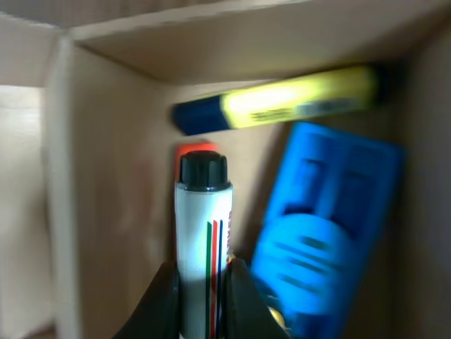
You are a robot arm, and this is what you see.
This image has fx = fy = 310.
**Question:** Suppose the blue case at pixel (341, 168) and a cup placed at the exact middle of the image trade positions. Which way does the cup travel, right or left?
Options: right | left
**Answer:** right

**Question:** Taking min over x of the image's centre point and the cardboard box at pixel (120, 67), which would be picked, the centre or the object?
Options: the object | the centre
**Answer:** the object

